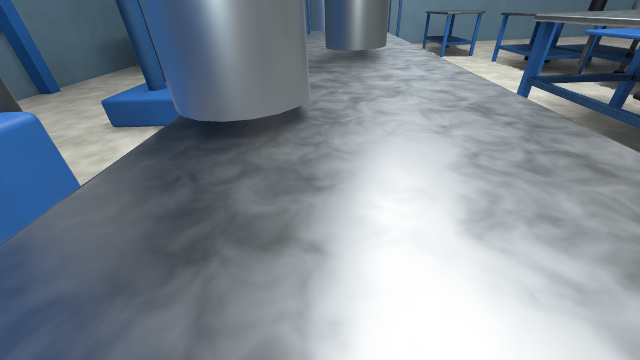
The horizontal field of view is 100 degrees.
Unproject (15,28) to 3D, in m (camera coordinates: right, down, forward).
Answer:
(-4.356, -2.167, 3.854)

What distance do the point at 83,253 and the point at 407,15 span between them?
8731mm

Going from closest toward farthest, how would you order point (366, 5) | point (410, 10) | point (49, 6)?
point (366, 5), point (49, 6), point (410, 10)

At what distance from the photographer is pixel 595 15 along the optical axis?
1944 mm

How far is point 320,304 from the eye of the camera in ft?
0.590

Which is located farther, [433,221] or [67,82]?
[67,82]

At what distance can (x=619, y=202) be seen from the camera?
0.254 m

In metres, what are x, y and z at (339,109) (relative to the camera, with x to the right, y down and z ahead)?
(0.037, -0.135, 0.517)

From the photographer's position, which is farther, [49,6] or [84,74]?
[84,74]

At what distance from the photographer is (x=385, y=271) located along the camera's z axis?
0.655 ft

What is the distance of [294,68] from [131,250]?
31.9 centimetres

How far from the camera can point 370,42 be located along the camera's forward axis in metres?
0.967

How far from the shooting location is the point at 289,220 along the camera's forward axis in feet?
0.828

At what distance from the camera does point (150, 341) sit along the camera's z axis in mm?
164

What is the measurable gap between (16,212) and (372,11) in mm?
1462

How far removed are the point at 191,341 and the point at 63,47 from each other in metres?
6.841

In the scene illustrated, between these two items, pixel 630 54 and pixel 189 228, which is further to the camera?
pixel 630 54

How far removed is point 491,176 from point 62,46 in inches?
271.15

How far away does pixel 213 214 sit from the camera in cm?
26.5

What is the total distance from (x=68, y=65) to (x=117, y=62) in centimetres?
121.8

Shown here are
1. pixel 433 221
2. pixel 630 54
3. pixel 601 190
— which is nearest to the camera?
pixel 433 221

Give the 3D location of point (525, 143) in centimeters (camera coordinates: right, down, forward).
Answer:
(27.8, -4.9, 36.4)

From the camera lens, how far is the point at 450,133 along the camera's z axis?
402mm
